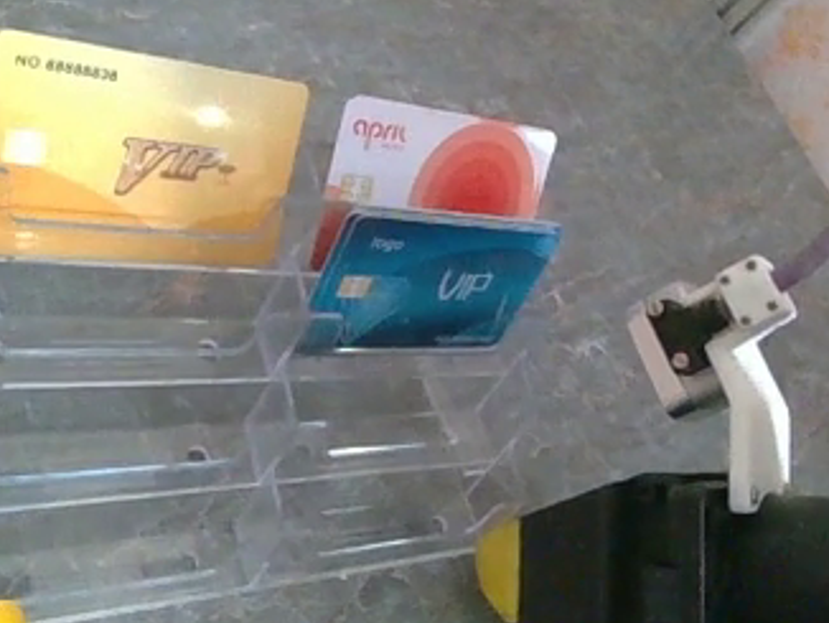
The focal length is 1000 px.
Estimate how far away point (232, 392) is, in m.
0.351
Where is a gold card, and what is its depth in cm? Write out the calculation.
Position in the image: (102, 153)
Edges: (114, 260), (136, 55)
Apparent span = sqrt((136 - 114)**2 + (260 - 55)**2) = 206 px
Physical span ~ 5.6 cm
Depth = focal length * physical span / apparent span = 1000 * 5.6 / 206 = 27.2 cm
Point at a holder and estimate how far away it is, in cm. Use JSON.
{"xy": [110, 438], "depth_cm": 31.5}
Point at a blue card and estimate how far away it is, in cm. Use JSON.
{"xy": [415, 280], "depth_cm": 32.2}
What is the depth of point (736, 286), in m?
0.302
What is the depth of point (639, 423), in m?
0.472
